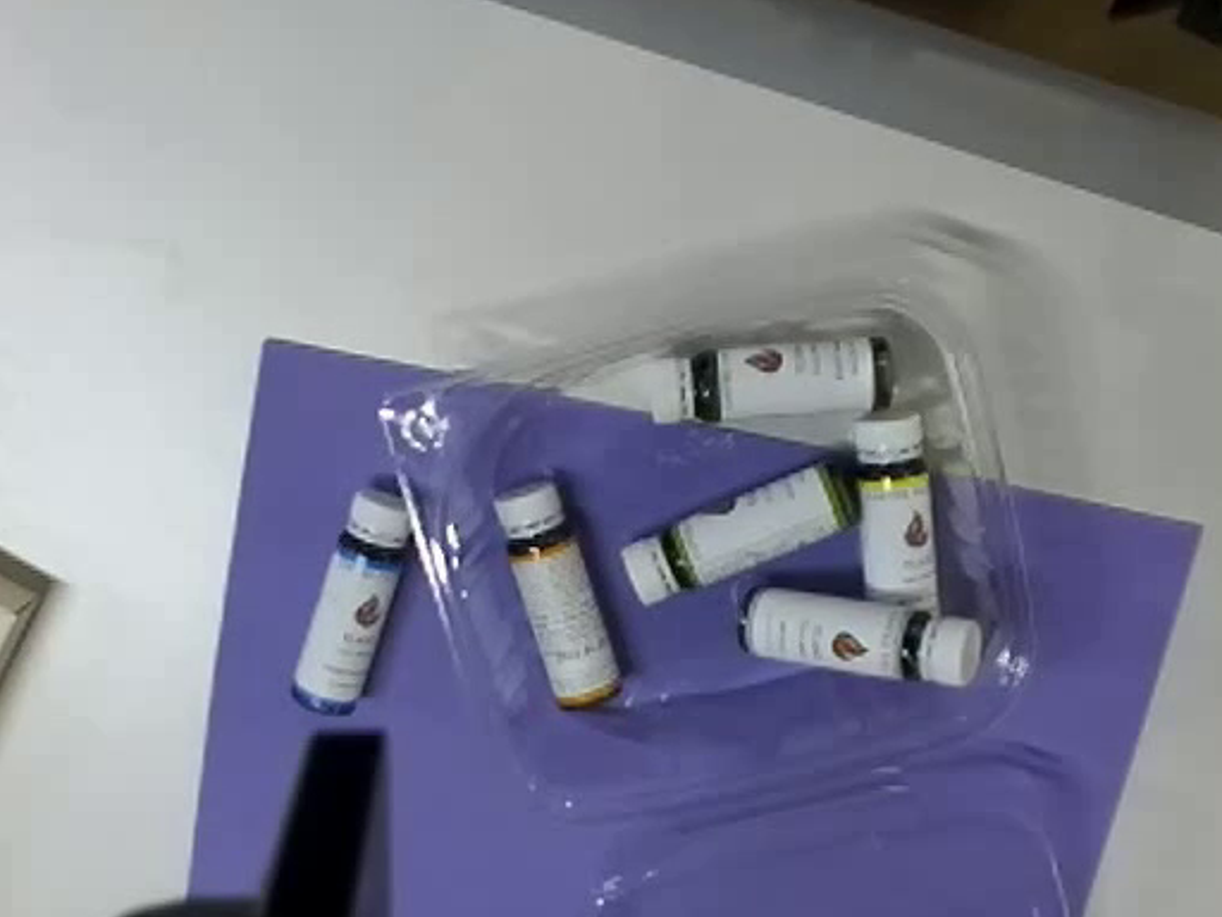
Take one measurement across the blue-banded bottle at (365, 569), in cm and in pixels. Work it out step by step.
Physical span ≈ 8.1 cm
Endpoints: (322, 707), (391, 488)
Apparent span = sqrt((391 - 322)^2 + (707 - 488)^2) = 230 px
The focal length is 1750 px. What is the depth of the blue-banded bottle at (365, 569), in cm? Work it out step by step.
Distance from the camera = focal length * physical span / apparent span = 1750 * 8.1 / 230 = 61.6 cm
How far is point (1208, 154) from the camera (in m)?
0.58
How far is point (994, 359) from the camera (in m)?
0.59
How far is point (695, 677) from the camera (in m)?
0.62
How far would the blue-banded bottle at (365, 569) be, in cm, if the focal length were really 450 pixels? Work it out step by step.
Distance from the camera = focal length * physical span / apparent span = 450 * 8.1 / 230 = 15.8 cm
